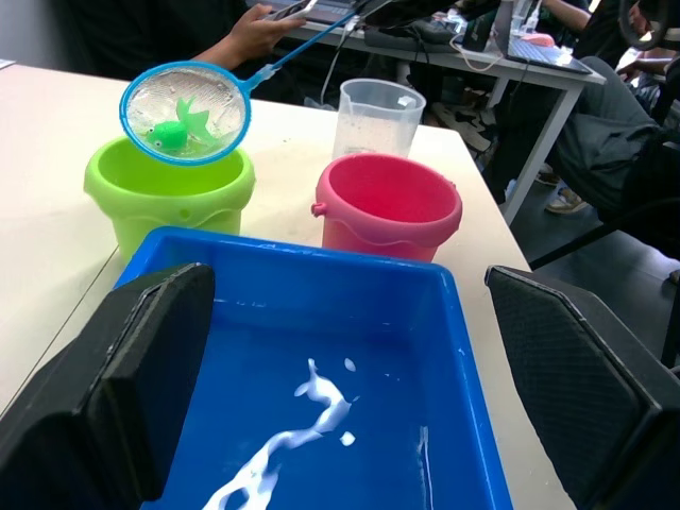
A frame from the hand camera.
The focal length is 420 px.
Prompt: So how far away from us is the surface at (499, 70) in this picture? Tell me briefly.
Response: In this image, the depth of the surface at (499, 70) is roughly 39.5 inches.

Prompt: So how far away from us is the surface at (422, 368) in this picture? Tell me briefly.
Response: In this image, the depth of the surface at (422, 368) is roughly 10.3 inches.

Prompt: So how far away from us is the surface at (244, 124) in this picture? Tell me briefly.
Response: In this image, the depth of the surface at (244, 124) is roughly 10.3 inches.

